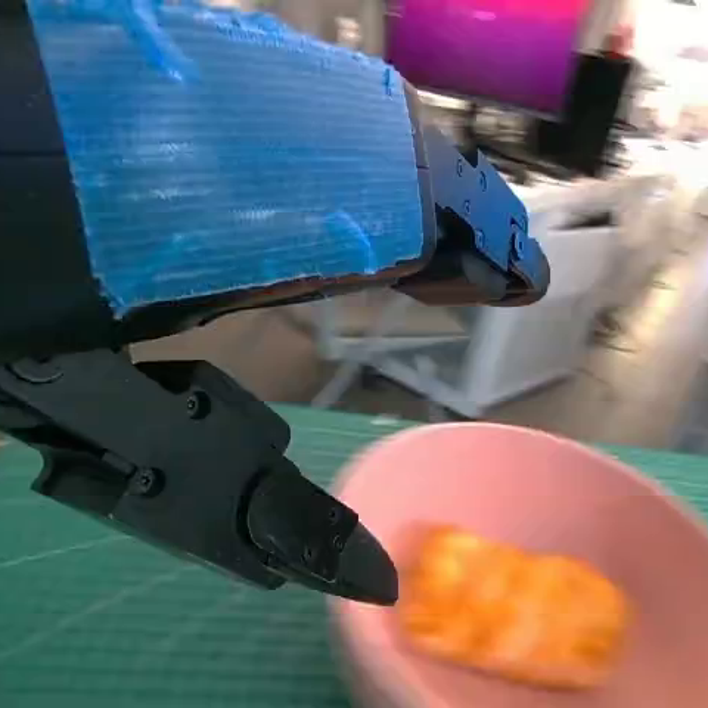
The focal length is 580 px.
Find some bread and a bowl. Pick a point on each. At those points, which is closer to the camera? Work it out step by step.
Bread: at (496, 608), depth ≈ 26.1 cm
Bowl: at (536, 490), depth ≈ 32.9 cm
Compare the depths: 26.1 < 32.9
Answer: bread
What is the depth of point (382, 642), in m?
0.191
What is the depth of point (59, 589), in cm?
28.2
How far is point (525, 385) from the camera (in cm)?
190.2
